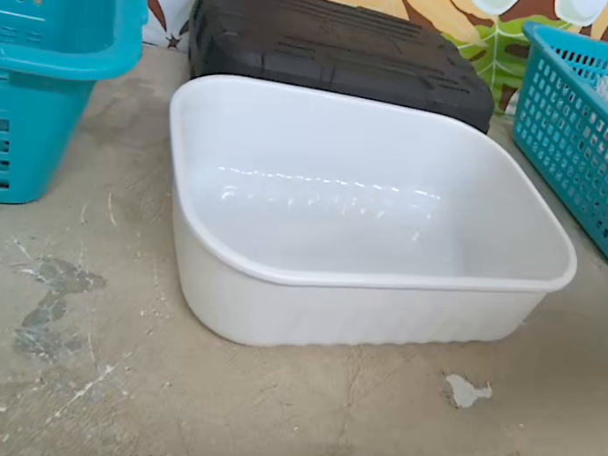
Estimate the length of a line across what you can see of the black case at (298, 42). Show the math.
True span ~ 24.3 cm
Endpoints: (190, 22), (479, 77)
Span in the image = sqrt((479 - 190)**2 + (77 - 22)**2) = 294 px
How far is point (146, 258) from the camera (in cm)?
32.6
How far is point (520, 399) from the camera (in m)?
0.359
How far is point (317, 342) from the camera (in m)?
0.314
